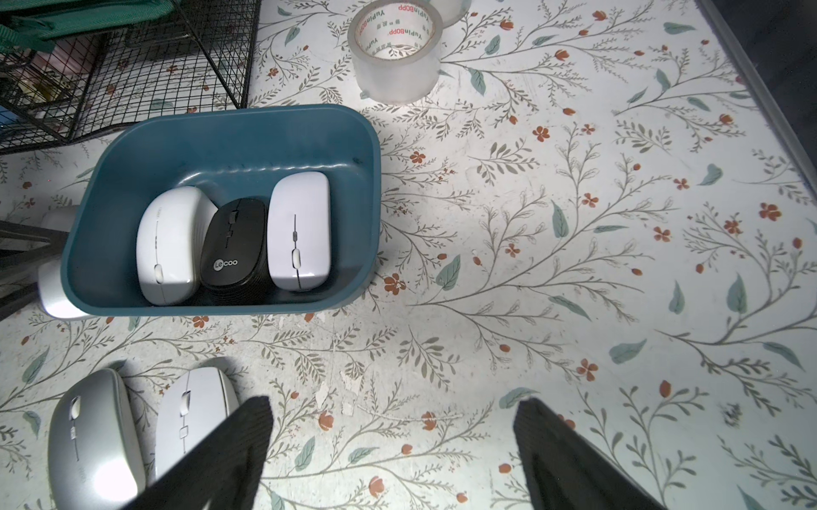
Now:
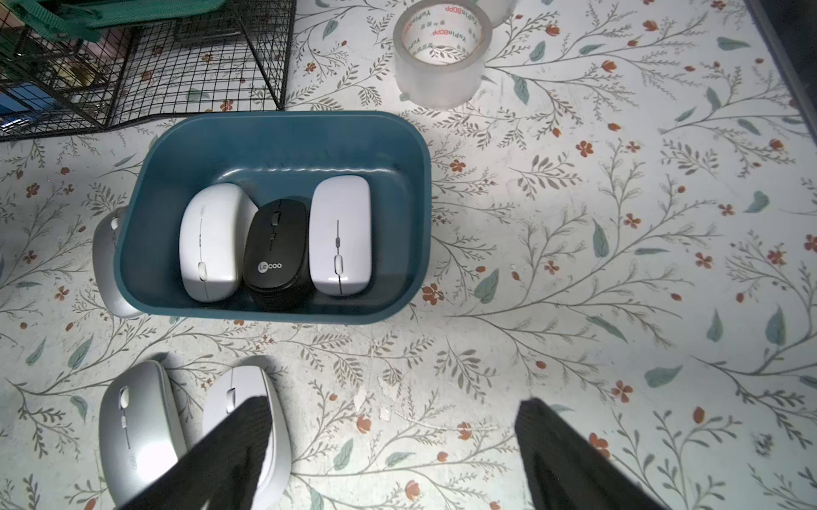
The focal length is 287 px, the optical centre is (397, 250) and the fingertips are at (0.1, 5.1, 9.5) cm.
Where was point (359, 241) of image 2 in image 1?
[318, 234]
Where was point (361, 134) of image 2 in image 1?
[317, 129]
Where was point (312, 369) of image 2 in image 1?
[273, 367]
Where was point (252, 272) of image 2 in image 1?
[208, 270]
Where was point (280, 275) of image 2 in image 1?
[236, 271]
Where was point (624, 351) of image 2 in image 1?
[588, 329]
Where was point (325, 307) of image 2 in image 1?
[285, 302]
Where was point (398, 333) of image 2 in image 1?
[360, 326]
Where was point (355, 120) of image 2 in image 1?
[310, 115]
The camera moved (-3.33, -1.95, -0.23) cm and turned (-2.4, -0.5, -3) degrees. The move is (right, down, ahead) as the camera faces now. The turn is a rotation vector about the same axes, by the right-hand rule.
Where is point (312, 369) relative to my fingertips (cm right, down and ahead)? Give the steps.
In image 1: (273, 367)
Lens distortion: small
Without the rotation = (273, 367) rotated by (2.4, 0.5, 3) degrees = (272, 346)
Disparity in x = 272 - 312 = -40 px
Pixels from centre = 272 - 397 = -125 px
Depth = (focal length * move right - pixels from centre * move ahead) / disparity = (287 * (-3.33) - (-125) * (-0.23)) / (-40) = (-955.71 - 28.75) / (-40) = -984.46 / (-40) = 24.6 cm
Right of the camera ≈ -7.3 cm
Down from the camera ≈ 9.6 cm
From the fingertips = (right, down, depth) - fingertips = (-7.3, 9.6, 24.6) - (0.1, 5.1, 9.5) = (-7.4, 4.5, 15.1) cm
Between the fingers? no
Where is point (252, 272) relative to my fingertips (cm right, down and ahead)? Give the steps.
In image 1: (208, 270)
Lens distortion: small
Without the rotation = (208, 270) rotated by (2.4, 0.5, 3) degrees = (211, 248)
Disparity in x = 211 - 252 = -41 px
Pixels from centre = 211 - 397 = -186 px
Depth = (focal length * move right - pixels from centre * move ahead) / disparity = (287 * (-3.33) - (-186) * (-0.23)) / (-41) = (-955.71 - 42.78) / (-41) = -998.49 / (-41) = 24.4 cm
Right of the camera ≈ -12.3 cm
Down from the camera ≈ 1.7 cm
From the fingertips = (right, down, depth) - fingertips = (-12.3, 1.7, 24.4) - (0.1, 5.1, 9.5) = (-12.4, -3.4, 14.9) cm
Between the fingers? no
